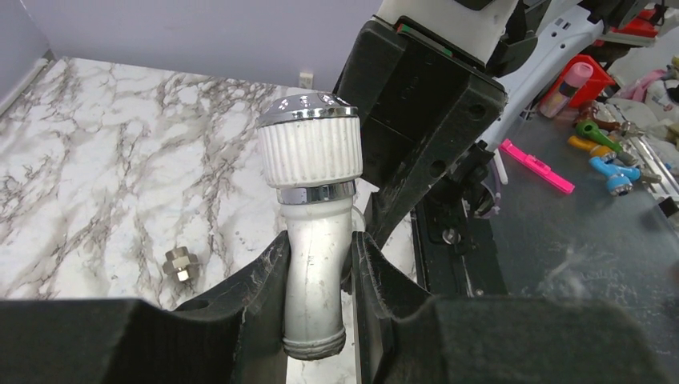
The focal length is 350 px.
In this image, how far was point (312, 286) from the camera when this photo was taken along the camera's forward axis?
0.371 ft

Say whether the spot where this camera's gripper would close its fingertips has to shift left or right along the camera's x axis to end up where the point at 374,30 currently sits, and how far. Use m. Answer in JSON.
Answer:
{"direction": "right", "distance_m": 0.021}

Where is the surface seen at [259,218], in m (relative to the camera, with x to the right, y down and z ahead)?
(-0.130, 0.036, 0.539)

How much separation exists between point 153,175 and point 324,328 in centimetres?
54.6

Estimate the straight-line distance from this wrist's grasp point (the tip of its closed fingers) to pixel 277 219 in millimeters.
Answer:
405

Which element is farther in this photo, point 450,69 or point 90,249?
point 90,249

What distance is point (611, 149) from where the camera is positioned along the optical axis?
0.72 m

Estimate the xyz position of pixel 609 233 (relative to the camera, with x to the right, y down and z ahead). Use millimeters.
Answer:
(486, 68, 624)

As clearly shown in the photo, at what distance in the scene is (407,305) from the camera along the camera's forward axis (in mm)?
74

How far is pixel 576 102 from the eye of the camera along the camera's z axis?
82.4 centimetres

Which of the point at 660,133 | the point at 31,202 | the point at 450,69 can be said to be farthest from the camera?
the point at 660,133

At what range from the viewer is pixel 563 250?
1.922 feet

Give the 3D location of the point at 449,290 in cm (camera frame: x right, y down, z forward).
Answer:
(15.8, 14.0, 51.4)

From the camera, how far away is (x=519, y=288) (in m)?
0.53

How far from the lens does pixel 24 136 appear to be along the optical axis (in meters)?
0.57

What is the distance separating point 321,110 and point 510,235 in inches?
22.25

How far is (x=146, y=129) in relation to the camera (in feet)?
2.02

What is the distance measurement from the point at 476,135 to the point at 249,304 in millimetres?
135

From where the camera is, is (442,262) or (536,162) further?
(536,162)

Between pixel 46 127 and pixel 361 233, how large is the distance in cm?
69.3

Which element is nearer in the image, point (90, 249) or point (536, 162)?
point (90, 249)

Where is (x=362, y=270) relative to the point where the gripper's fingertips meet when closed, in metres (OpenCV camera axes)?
(0.013, 0.003, -0.047)

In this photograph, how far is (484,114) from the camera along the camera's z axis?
159mm

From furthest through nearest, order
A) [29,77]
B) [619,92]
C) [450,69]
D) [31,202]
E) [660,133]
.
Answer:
[619,92], [660,133], [29,77], [31,202], [450,69]

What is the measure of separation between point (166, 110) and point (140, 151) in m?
0.11

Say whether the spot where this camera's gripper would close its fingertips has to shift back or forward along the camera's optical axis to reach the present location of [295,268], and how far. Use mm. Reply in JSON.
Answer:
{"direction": "back", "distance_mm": 32}

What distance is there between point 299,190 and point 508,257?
0.53 metres
